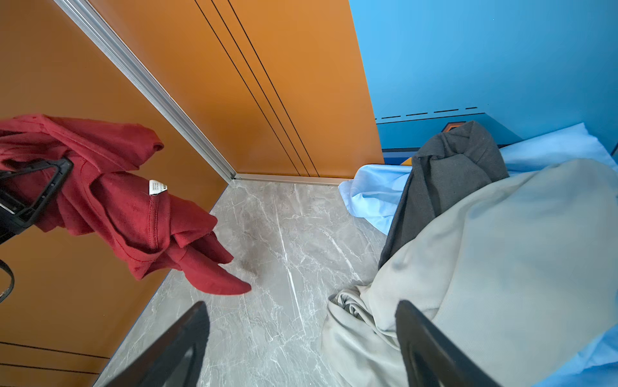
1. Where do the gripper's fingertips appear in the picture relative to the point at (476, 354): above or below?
Above
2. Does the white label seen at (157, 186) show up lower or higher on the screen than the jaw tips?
Higher
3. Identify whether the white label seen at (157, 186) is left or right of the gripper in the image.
Left
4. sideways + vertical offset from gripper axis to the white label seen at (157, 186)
Left: 19.5 cm and down: 4.5 cm
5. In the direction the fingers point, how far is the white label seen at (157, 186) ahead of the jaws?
20.6 cm
